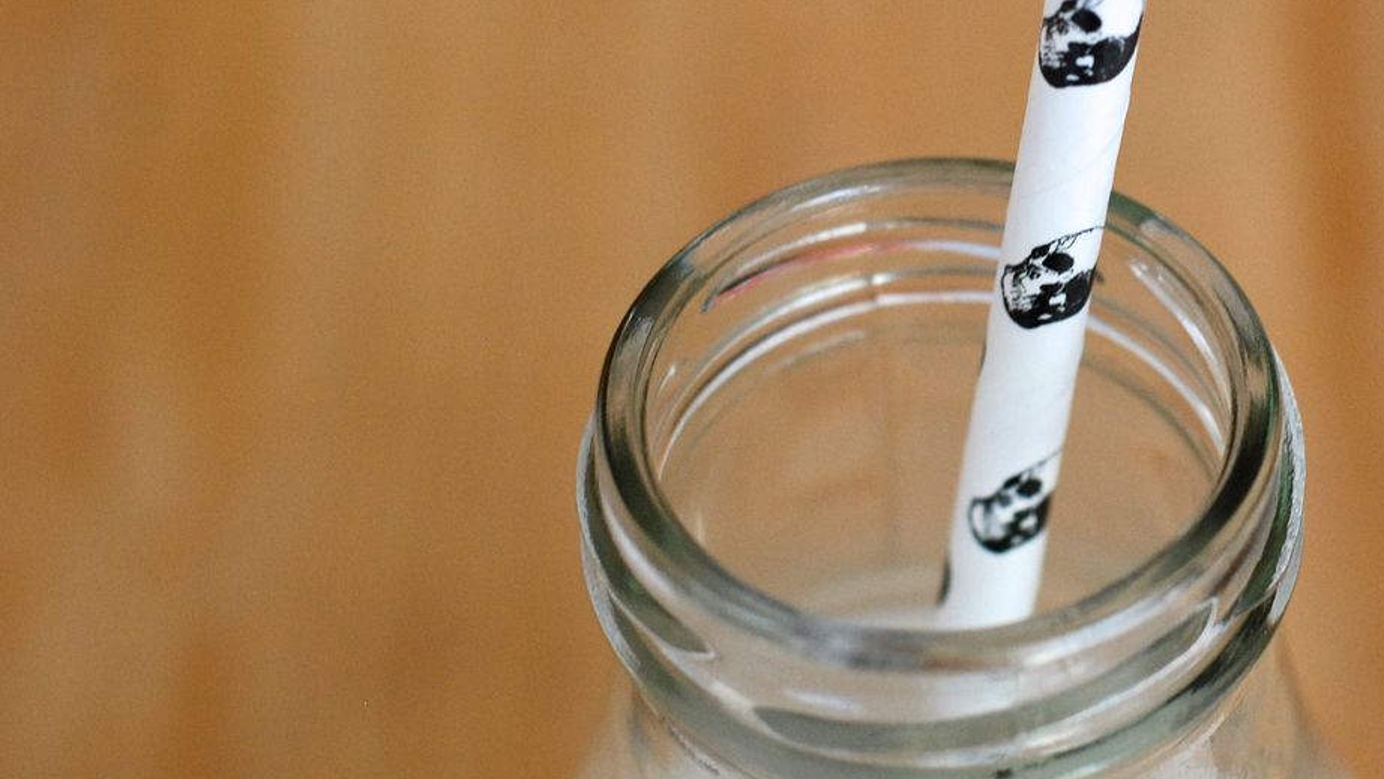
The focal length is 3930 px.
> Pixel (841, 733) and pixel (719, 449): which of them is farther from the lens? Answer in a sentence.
That would be pixel (719, 449).
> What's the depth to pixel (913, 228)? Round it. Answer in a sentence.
I'd estimate 0.27 metres.
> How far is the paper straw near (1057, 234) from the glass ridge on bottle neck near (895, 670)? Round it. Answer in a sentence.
I'd say 0.03 metres.
